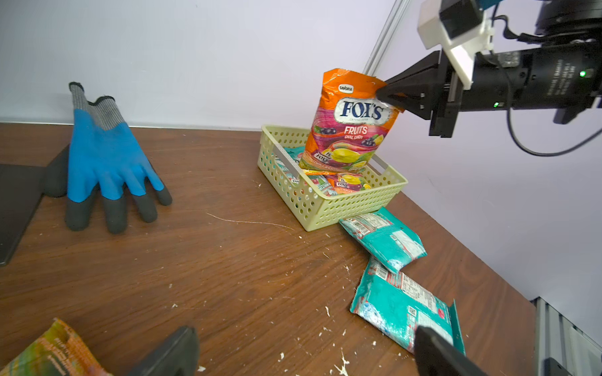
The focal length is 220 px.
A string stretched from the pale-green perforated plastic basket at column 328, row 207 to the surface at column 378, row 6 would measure 59.7 cm.
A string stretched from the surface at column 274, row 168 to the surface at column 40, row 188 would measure 31.1 cm.
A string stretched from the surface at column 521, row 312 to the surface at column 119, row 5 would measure 90.3 cm.
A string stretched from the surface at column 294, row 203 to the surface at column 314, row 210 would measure 4.6 cm.
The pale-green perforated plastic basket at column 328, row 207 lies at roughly 37.5 cm from the camera.
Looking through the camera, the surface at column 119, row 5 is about 36.5 cm away.
